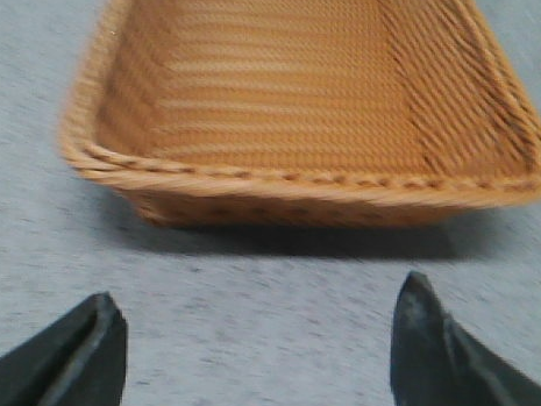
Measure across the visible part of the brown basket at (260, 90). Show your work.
Physical size ≈ 24.0 cm
Edge pixels: (72, 91), (522, 91)
Size in the image = 522 - 72 = 450 px
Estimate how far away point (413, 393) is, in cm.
10.6
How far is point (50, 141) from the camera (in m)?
0.346
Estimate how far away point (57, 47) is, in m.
0.413
